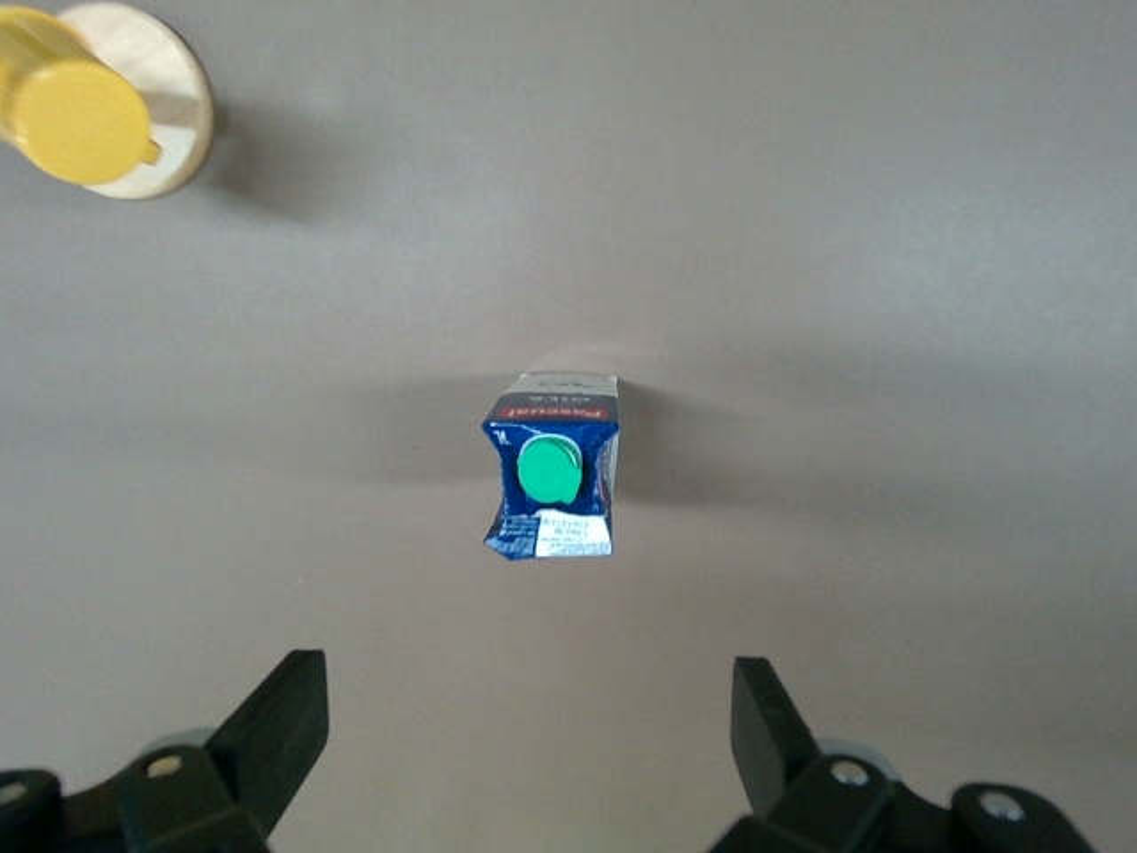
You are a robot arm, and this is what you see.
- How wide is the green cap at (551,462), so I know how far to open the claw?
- ~1.3 in
